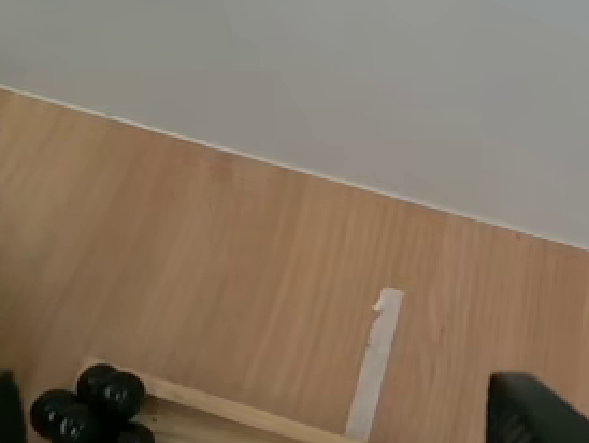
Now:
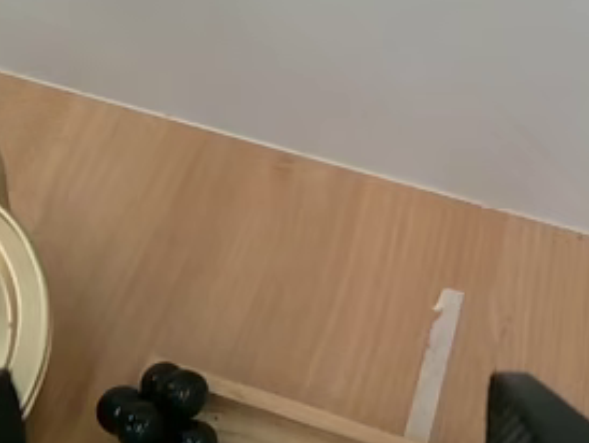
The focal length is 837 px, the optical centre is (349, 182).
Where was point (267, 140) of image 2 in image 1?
[208, 141]
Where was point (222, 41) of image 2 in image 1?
[161, 41]
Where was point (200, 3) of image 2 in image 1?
[138, 2]
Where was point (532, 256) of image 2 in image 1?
[471, 255]
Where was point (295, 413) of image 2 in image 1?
[234, 414]
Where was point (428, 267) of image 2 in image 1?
[369, 267]
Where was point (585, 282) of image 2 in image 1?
[523, 281]
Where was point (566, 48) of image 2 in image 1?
[501, 50]
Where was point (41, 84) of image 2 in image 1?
out of view
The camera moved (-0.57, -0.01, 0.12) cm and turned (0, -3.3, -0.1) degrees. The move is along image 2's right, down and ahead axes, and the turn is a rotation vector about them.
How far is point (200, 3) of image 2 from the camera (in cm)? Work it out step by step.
Match in image 1: (138, 2)
Lens distortion: small
Without the rotation = (138, 2) rotated by (0, 3.3, 0.1) degrees = (189, 4)
Shift in x = 189 - 200 = -11 px
Pixels from centre = 189 - 349 = -160 px
Depth = (focal length * move right - pixels from centre * move ahead) / shift = (837 * (-0.57) - (-160) * 0.12) / (-11) = (-477.09 - (-19.2)) / (-11) = -457.89 / (-11) = 41.6 cm
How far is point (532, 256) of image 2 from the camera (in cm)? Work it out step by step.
Match in image 1: (471, 255)
Lens distortion: small
Without the rotation = (471, 255) rotated by (0, 3.3, 0.1) degrees = (521, 256)
Shift in x = 521 - 532 = -11 px
Pixels from centre = 521 - 349 = 172 px
Depth = (focal length * move right - pixels from centre * move ahead) / shift = (837 * (-0.57) - 172 * 0.12) / (-11) = (-477.09 - 20.64) / (-11) = -497.73 / (-11) = 45.2 cm
